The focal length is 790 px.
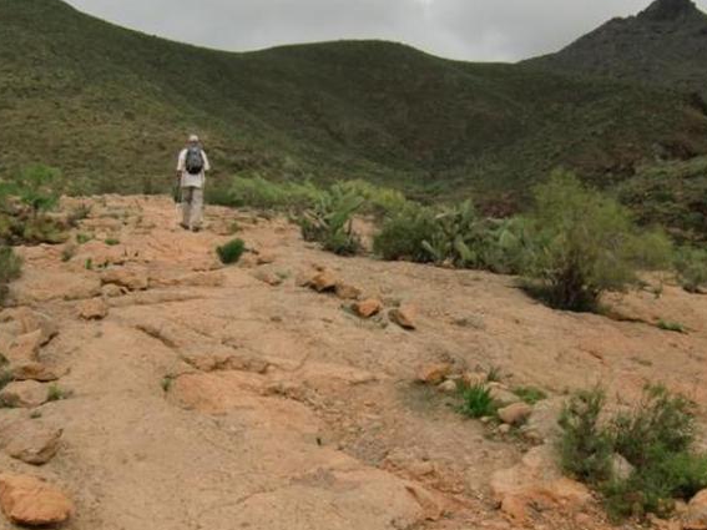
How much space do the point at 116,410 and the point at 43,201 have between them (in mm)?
6105

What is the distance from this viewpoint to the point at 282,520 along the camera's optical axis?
4093mm

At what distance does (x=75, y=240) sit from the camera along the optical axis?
9.77m

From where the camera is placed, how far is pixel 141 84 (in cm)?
3672

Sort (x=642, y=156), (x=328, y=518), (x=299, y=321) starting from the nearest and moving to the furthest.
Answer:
1. (x=328, y=518)
2. (x=299, y=321)
3. (x=642, y=156)

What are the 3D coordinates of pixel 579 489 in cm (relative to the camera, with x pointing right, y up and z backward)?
(132, -132, -467)

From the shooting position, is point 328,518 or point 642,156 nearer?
point 328,518

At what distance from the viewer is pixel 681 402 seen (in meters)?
5.38

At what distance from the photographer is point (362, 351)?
258 inches

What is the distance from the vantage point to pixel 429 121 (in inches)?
2155

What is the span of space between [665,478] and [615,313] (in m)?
5.24

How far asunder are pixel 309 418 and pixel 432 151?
152ft

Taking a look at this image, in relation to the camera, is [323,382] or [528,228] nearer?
[323,382]

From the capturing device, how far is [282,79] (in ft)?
179

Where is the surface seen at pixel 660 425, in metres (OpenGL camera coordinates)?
(1.96, -1.04, -5.15)

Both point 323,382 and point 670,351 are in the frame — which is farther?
point 670,351

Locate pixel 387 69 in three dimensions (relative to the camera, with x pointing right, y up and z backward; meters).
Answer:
(2.49, 14.96, -61.31)

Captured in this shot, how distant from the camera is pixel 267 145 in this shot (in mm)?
36252

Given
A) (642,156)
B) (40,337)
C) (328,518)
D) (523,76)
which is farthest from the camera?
(523,76)

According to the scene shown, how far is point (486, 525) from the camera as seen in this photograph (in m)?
4.34

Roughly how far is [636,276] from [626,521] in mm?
7552

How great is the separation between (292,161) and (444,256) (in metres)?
21.7

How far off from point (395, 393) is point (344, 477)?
136 centimetres
